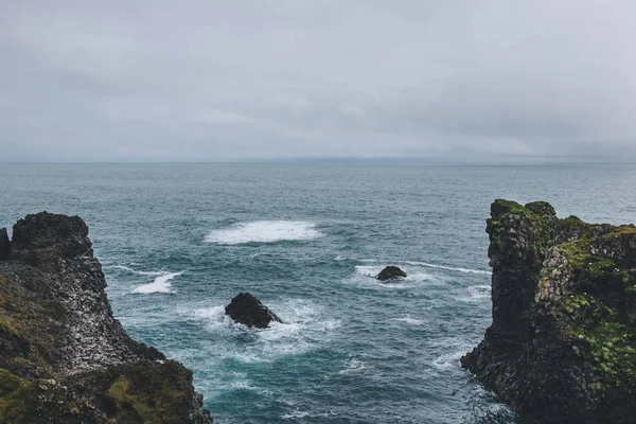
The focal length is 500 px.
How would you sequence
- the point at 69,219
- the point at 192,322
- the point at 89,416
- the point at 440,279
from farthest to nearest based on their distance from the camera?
the point at 440,279, the point at 192,322, the point at 69,219, the point at 89,416

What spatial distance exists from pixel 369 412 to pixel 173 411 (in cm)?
2080

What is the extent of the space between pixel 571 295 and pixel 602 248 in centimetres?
482

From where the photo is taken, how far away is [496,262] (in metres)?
47.8

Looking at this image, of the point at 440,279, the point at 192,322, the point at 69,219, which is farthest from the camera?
the point at 440,279

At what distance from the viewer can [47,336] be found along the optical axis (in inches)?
1334

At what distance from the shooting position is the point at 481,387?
149ft

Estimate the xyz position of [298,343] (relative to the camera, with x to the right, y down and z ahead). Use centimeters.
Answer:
(-212, 1426, 5356)

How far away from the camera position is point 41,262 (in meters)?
40.7

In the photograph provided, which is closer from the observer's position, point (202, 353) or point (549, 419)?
point (549, 419)

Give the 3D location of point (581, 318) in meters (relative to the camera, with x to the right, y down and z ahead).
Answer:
(19.09, 7.72, 35.94)

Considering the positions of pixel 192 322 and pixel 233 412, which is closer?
pixel 233 412

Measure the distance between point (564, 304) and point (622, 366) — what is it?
527 centimetres

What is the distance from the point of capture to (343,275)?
79625mm

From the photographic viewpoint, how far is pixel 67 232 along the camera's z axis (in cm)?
4300

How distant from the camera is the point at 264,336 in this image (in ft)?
182

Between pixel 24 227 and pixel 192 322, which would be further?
pixel 192 322

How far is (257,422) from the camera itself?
3938cm

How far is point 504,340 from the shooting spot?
153 ft

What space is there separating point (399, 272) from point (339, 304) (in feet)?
49.4

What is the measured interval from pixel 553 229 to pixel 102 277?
42.6 meters

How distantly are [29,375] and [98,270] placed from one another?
1516 cm

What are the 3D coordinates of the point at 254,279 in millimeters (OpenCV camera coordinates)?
(-9707, 10359, 76312)
